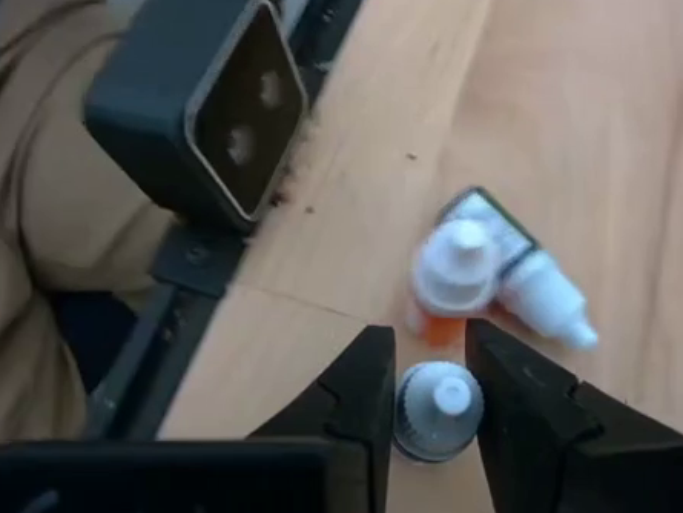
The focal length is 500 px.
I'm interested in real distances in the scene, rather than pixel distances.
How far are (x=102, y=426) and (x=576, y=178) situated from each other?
5.78 inches

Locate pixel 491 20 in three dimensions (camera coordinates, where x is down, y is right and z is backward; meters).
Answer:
(-0.083, 0.053, -0.170)

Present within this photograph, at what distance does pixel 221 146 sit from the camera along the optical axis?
0.12 m

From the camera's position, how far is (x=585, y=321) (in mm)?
116

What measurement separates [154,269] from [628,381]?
131mm

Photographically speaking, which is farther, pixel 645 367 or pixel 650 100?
pixel 650 100

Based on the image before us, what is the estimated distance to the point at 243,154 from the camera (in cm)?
12.3

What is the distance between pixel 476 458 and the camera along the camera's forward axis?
11.8 cm

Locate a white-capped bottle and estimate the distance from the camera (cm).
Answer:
(438, 404), 8.3 cm

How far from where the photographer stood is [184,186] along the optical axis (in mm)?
120

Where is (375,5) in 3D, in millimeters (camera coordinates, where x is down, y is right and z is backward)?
(-90, 12, -177)

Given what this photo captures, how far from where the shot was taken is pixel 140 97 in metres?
0.10

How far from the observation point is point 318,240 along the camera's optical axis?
5.68 inches

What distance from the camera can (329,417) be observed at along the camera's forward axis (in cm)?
6.5

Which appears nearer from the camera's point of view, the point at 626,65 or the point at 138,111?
the point at 138,111

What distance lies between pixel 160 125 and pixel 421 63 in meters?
0.10

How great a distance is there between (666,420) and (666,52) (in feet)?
0.40

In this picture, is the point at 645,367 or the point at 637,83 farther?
the point at 637,83
